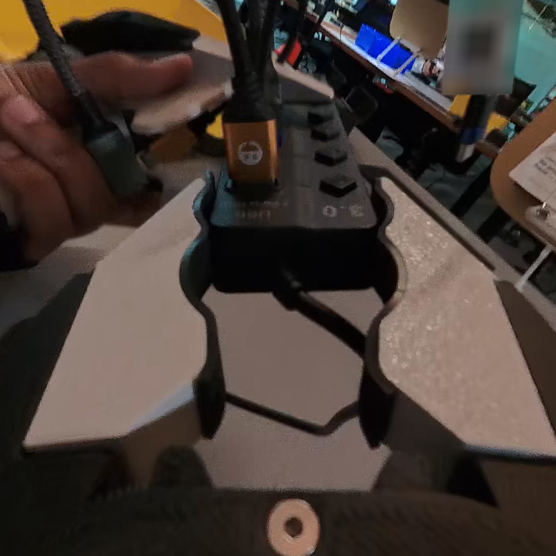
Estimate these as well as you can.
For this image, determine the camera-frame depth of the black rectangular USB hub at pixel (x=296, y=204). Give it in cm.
11.6 centimetres

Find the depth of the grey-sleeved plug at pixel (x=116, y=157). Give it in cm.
18.3 centimetres

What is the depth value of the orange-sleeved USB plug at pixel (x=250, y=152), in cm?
11.8 centimetres

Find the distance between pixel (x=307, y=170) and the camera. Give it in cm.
12.8 centimetres

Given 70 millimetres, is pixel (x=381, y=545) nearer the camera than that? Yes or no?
yes

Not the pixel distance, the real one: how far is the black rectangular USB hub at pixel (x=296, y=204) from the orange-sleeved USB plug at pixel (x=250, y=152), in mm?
19 millimetres

